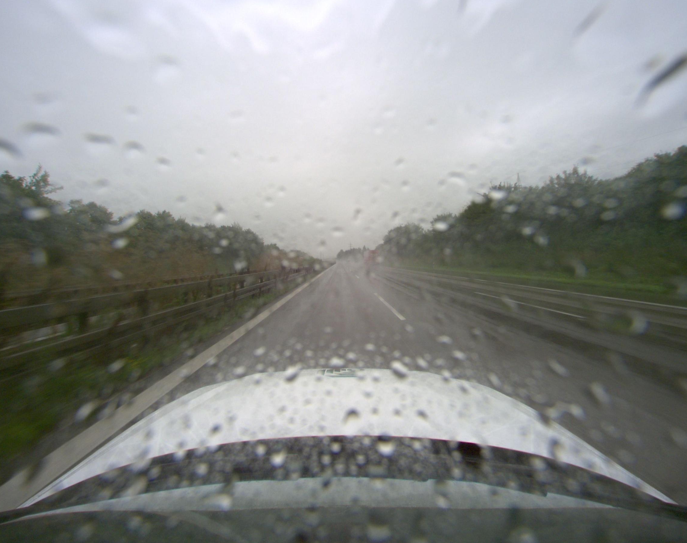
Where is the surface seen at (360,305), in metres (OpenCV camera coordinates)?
(0.54, 1.08, 9.72)

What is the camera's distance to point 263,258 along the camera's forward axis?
1879 cm

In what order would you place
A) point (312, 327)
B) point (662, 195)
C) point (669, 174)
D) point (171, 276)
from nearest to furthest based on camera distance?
point (312, 327) → point (171, 276) → point (669, 174) → point (662, 195)

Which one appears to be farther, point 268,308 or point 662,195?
point 662,195

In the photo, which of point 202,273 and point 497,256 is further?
point 497,256

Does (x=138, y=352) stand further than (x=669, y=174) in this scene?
No

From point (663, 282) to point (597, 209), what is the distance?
38.9 ft

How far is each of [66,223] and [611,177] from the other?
5464 cm

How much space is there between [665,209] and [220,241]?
243 ft

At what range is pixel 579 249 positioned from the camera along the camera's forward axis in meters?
22.8

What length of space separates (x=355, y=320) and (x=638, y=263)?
64.4ft

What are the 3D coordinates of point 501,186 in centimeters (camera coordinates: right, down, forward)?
(1981, -1052, 3687)

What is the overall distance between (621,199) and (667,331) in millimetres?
21940

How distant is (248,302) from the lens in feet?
31.2

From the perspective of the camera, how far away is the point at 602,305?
8.98 meters

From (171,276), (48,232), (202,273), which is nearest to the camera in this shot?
(171,276)

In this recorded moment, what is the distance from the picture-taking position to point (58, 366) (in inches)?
121

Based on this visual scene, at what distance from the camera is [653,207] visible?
18498mm

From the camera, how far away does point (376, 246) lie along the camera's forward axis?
70.1 meters

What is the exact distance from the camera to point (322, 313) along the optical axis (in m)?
8.23

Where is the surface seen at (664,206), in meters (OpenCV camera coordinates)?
(19.97, -4.01, 18.61)

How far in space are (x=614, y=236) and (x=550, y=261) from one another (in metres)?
4.22

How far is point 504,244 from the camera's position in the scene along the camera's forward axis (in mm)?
34837
